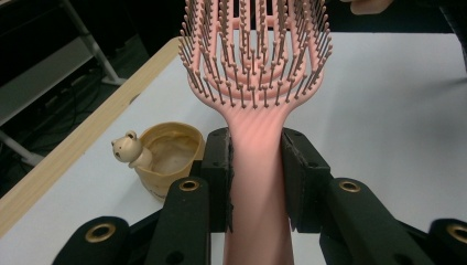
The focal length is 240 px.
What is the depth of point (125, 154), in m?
0.22
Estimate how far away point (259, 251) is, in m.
0.09
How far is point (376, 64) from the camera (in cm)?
38.6
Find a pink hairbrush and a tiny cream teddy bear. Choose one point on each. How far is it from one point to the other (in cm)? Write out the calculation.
Pink hairbrush: pixel (254, 76), depth ~ 9.4 cm
Tiny cream teddy bear: pixel (130, 151), depth ~ 22.2 cm
Gap across the image ~ 11.2 cm
Depth gap = 22.2 - 9.4 = 12.8 cm
Total distance = sqrt(gap across the image**2 + depth gap**2) = sqrt(11.2**2 + 12.8**2) = 17.0 cm
